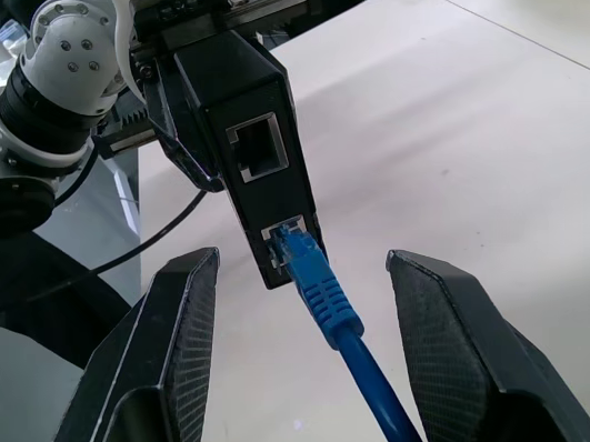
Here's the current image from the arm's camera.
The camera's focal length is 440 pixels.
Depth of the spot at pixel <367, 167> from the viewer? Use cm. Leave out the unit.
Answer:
34.0
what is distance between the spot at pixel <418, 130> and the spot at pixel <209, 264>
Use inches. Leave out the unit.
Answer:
11.4
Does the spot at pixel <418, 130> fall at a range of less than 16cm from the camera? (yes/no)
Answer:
no
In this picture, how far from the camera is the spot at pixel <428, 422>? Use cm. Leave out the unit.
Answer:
7.8
